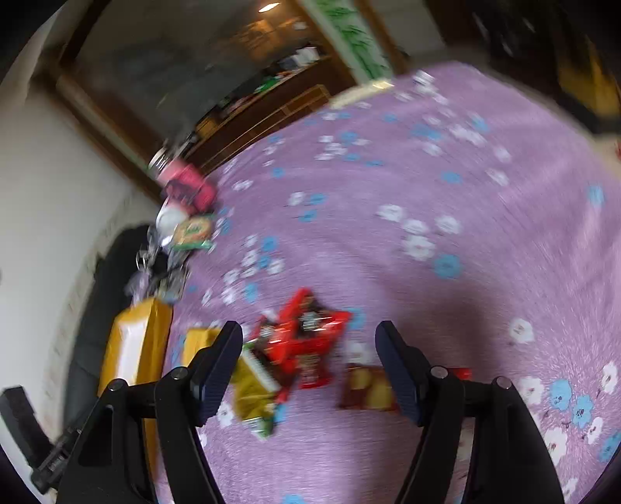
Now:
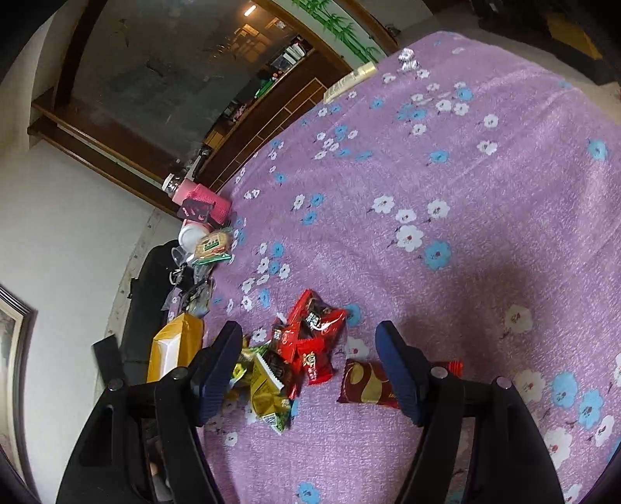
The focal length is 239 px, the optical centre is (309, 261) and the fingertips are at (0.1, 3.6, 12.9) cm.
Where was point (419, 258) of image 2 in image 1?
[428, 268]
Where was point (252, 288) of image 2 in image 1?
[236, 281]
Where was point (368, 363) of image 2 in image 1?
[370, 367]
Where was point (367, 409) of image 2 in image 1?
[369, 416]
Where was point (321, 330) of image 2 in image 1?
[317, 331]
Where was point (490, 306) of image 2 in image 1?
[494, 317]
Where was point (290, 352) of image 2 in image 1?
[280, 352]
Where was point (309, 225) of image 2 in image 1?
[307, 222]
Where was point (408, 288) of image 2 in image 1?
[416, 295]
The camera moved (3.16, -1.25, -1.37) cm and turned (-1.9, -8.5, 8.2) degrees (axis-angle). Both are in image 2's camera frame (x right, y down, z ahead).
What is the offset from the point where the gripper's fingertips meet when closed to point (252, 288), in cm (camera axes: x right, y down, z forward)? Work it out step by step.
Match in image 1: (236, 281)
Lens distortion: small
Without the rotation = (236, 281) rotated by (1.9, 8.5, -8.2) degrees = (276, 280)
Shift in x = 276 - 252 = 24 px
Pixels from centre = 276 - 309 = -33 px
Depth = (focal length * move right - pixels from centre * move ahead) / shift = (239 * 3.16 - (-33) * (-1.37)) / 24 = (755.24 - 45.21) / 24 = 710.03 / 24 = 29.6 cm
Right of the camera: about -7.2 cm
Down from the camera: about 3.5 cm
Offset = (right, down, depth) - fingertips = (-7.2, 3.5, 29.6) - (0.1, 3.6, 12.9) = (-7.3, -0.1, 16.7) cm
Between the fingers? no
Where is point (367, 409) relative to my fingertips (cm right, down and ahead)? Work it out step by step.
Match in image 1: (369, 416)
Lens distortion: too large to triangulate
Depth: about 13.7 cm
Right of the camera: about 3.9 cm
Down from the camera: about 10.1 cm
Offset = (right, down, depth) - fingertips = (3.9, 10.1, 13.7) - (0.1, 3.6, 12.9) = (3.8, 6.5, 0.8) cm
Between the fingers? no
